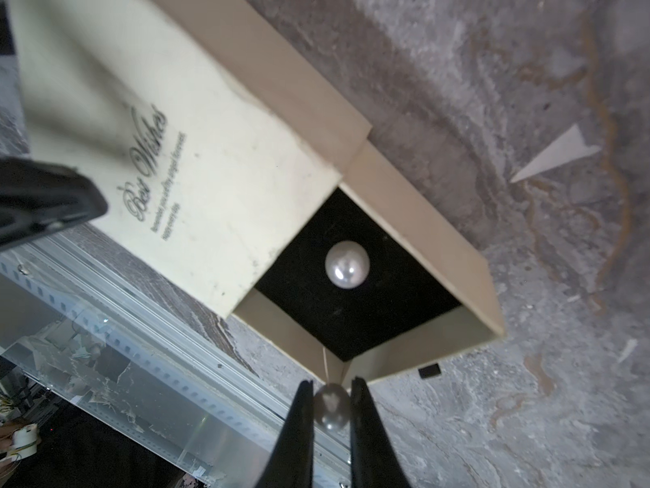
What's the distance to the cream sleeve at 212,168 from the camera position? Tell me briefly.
I'd estimate 7.1cm.
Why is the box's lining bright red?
The lining isn't red; it's black.
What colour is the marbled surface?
Grey with some brown veins
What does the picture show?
A dark gripper holds a pearl-like bead near a partly open cream box with another such bead on its black lining, on a grey marbled surface.
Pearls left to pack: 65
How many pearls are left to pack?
There are 65 pearls left to pack.
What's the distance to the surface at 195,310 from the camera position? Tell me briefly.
The camera is 18.9cm from the surface at 195,310.
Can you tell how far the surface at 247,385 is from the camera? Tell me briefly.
Close to 23.4cm.
